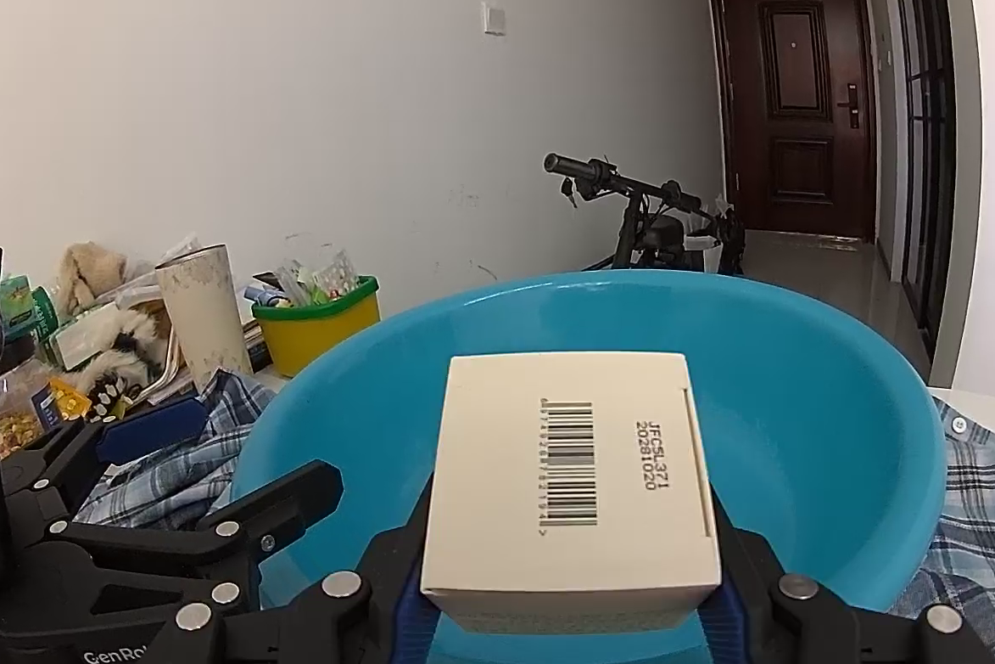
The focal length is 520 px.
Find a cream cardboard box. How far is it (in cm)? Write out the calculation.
Location: (572, 497)
Edge pixels: (433, 492), (709, 492)
Apparent size = 709 - 433 = 276 px
True size: about 4.9 cm
Distance from the camera = focal length * true size / apparent size = 520 * 4.9 / 276 = 9.2 cm
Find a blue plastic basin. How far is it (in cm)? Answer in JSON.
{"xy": [822, 440], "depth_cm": 25.7}
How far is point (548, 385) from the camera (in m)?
0.103
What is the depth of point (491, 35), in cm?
118.8
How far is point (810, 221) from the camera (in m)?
3.556
